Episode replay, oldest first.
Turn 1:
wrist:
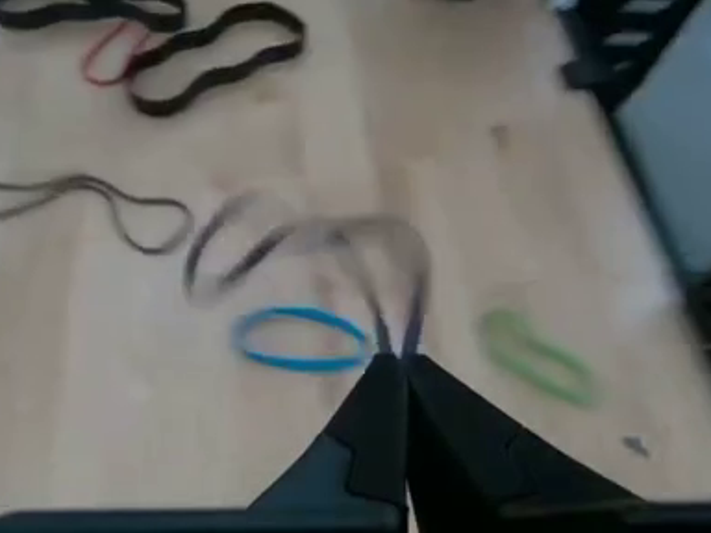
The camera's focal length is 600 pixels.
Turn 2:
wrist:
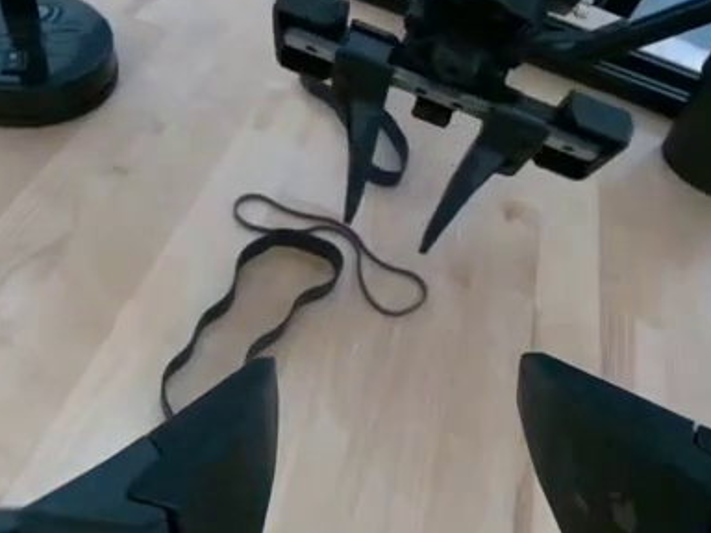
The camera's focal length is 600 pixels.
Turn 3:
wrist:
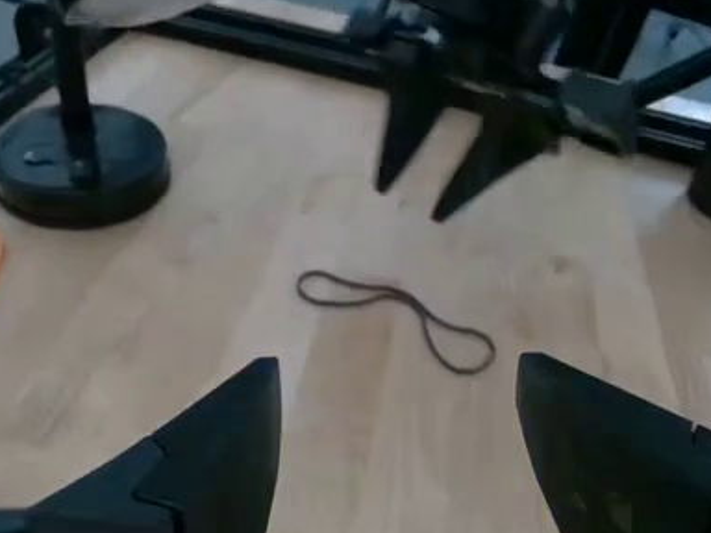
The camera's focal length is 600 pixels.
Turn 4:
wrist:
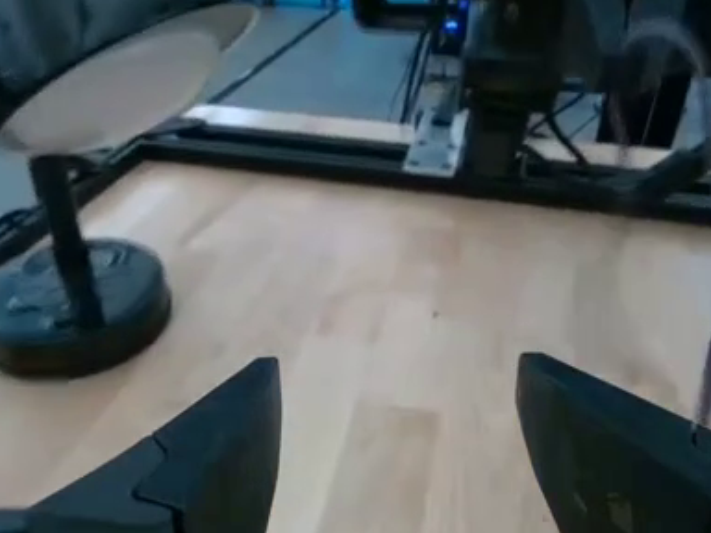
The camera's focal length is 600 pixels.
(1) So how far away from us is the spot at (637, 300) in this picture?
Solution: The estimated depth of the spot at (637, 300) from the camera is 44.8 cm.
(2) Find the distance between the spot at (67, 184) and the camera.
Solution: The distance from the camera to the spot at (67, 184) is 39.4 cm.
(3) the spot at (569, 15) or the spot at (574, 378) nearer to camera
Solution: Of the spot at (574, 378) and the spot at (569, 15), the one nearer the lens is the spot at (574, 378).
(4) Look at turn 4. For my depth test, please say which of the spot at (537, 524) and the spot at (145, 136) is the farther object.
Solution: For the spot at (537, 524) versus the spot at (145, 136), the deeper object is the spot at (145, 136).
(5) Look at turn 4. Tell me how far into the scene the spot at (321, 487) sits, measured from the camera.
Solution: The spot at (321, 487) lies at roughly 30.6 cm from the camera.
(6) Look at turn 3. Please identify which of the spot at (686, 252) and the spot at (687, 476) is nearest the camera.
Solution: Measured from the camera, the closer of the spot at (686, 252) and the spot at (687, 476) is the spot at (687, 476).
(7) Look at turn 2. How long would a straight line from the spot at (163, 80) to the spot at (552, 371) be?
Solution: As the crow flies, the spot at (163, 80) to the spot at (552, 371) is 42.6 cm.
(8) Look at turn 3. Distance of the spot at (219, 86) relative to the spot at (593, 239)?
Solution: The spot at (219, 86) lies at a distance from the spot at (593, 239) of about 37.6 cm.
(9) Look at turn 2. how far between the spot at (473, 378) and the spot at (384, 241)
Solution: The estimated distance from the spot at (384, 241) to the spot at (473, 378) is 10.9 cm.
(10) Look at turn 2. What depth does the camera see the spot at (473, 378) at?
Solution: From the lens, the spot at (473, 378) is about 35.8 cm away.
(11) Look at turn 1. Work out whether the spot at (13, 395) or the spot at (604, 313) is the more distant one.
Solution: Comparing how far the spot at (13, 395) and the spot at (604, 313) are from the camera, the farther is the spot at (604, 313).
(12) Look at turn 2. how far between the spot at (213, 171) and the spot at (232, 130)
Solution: The spot at (213, 171) and the spot at (232, 130) sit about 4.5 cm from each other.
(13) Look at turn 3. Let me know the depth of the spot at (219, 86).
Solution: The z-distance from the camera to the spot at (219, 86) is 58.7 cm.
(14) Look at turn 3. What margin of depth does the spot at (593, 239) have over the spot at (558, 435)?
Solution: Relative to the spot at (558, 435), the spot at (593, 239) is further back by 41.0 cm.
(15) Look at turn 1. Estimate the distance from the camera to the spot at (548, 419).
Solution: From the lens, the spot at (548, 419) is about 33.6 cm away.
